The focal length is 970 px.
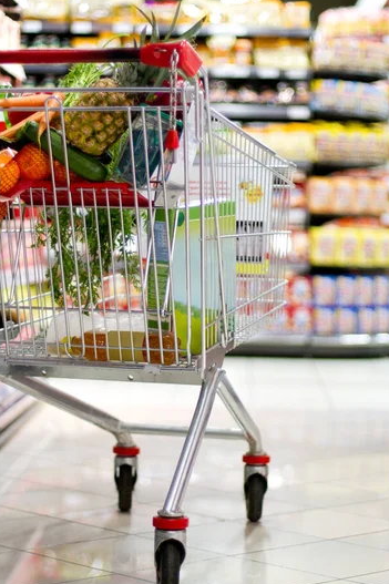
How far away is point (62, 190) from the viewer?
2.07 meters

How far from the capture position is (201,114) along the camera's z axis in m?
1.98

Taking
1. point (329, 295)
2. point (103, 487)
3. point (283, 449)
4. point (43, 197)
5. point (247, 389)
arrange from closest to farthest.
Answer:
point (43, 197), point (103, 487), point (283, 449), point (247, 389), point (329, 295)

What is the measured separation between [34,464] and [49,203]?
57.5 inches

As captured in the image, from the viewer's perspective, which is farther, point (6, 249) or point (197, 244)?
point (6, 249)

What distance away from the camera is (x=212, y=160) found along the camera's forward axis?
2030 millimetres

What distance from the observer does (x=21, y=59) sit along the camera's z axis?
2007mm

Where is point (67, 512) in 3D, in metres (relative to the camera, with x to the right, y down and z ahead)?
(-0.36, 0.63, 2.79)

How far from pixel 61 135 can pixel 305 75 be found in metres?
5.09

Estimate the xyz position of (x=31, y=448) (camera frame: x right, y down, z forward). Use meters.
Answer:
(-0.61, 0.58, 3.64)

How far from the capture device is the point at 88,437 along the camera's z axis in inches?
151

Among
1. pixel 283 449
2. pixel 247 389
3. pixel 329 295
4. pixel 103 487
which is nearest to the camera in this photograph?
pixel 103 487

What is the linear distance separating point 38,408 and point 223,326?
235 cm

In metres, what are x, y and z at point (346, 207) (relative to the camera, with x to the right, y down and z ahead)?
(1.05, -0.58, 6.72)

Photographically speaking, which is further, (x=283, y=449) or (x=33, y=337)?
(x=283, y=449)

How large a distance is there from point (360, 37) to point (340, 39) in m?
0.83

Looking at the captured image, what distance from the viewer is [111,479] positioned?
10.5ft

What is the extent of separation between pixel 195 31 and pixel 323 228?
185 inches

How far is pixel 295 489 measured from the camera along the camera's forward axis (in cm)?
308

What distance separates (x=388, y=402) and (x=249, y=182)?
8.60ft

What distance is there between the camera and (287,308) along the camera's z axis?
262 inches

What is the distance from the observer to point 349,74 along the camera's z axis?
7.02 m

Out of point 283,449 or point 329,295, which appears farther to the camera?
point 329,295
